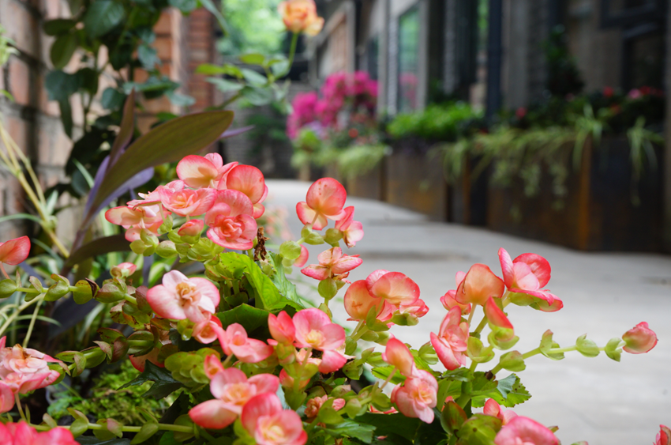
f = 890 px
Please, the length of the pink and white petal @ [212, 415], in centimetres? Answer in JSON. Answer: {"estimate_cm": 2.5}
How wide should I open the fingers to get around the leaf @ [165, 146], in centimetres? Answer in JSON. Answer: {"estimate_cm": 3.3}
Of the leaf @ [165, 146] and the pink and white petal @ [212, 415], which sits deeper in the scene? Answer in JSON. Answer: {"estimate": "leaf"}
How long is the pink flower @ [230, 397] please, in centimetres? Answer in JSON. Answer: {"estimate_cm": 4.6}
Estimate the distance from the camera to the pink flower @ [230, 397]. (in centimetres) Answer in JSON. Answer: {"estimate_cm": 46.1}
